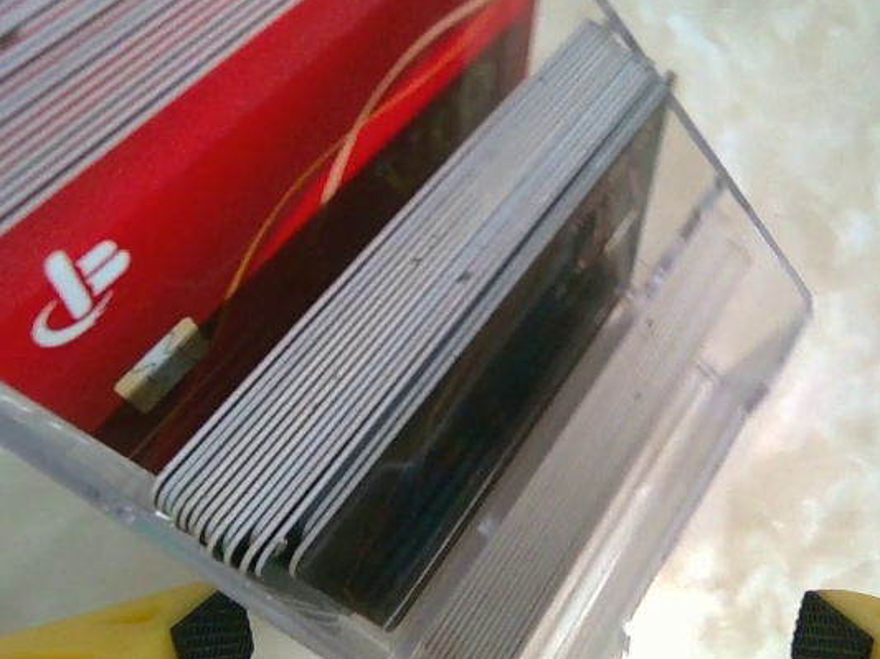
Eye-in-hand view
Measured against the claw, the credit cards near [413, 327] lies left.
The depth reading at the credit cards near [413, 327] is 70 mm.
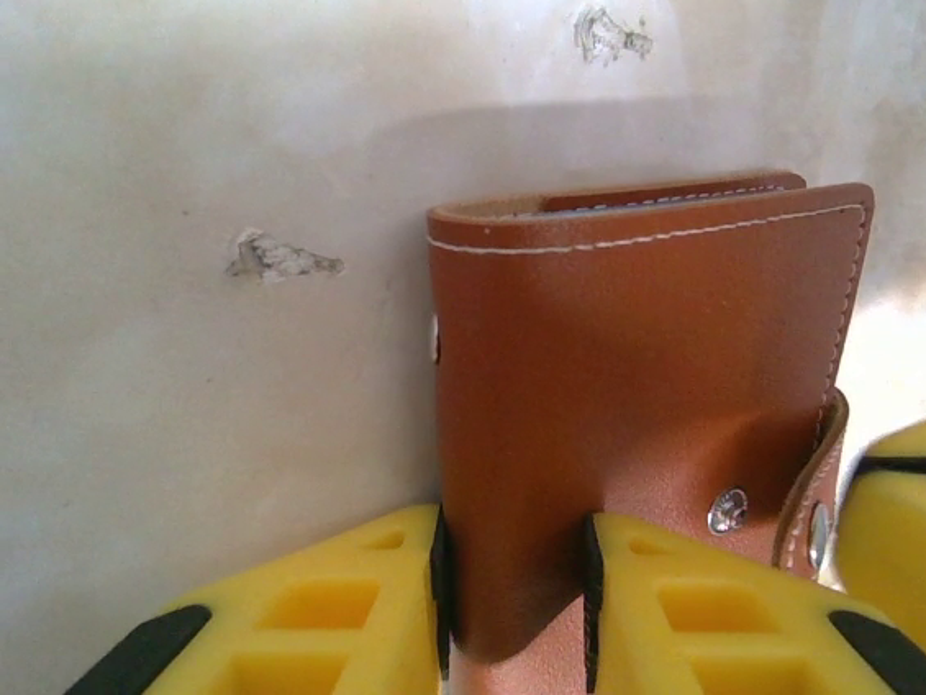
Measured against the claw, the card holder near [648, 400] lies right.
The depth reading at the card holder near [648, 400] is 87 mm.
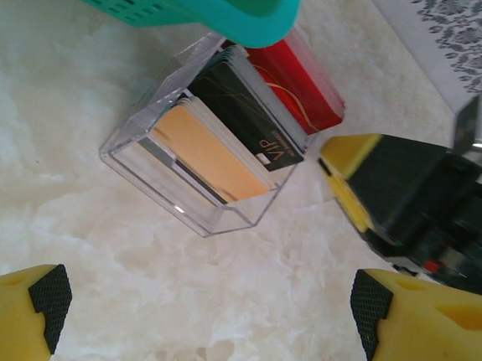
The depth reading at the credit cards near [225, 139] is 196 mm.
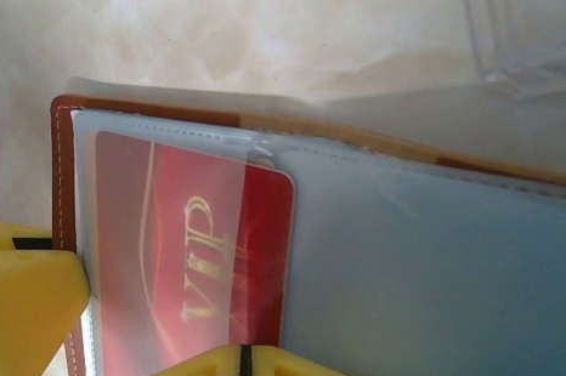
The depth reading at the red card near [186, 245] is 102 mm.
